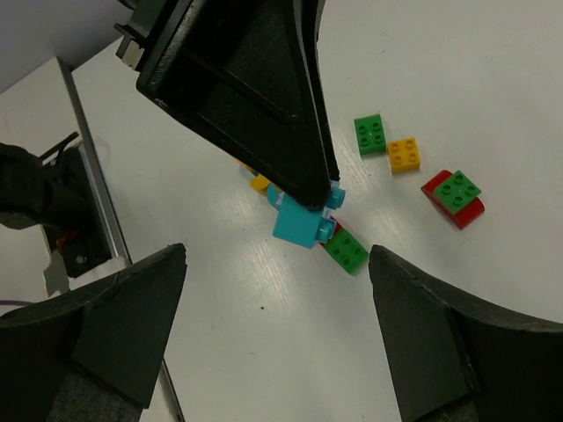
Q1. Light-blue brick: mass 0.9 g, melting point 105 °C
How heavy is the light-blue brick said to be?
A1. 0.9 g

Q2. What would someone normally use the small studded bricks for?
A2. Building toy models

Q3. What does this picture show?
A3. It shows a close view of black robotic gripper parts above a pale tabletop with colourful toy bricks on it.

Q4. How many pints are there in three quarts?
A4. There are six pints in three quarts.

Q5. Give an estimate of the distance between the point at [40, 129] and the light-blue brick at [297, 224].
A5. 24.1 inches

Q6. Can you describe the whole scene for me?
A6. Several small studded toy bricks are scattered across a pale, flat surface. Large black gripper parts reach in from the edges, and another black mechanical part comes down from the top. A dark area with some black equipment is visible beyond the surface's edge on the left.

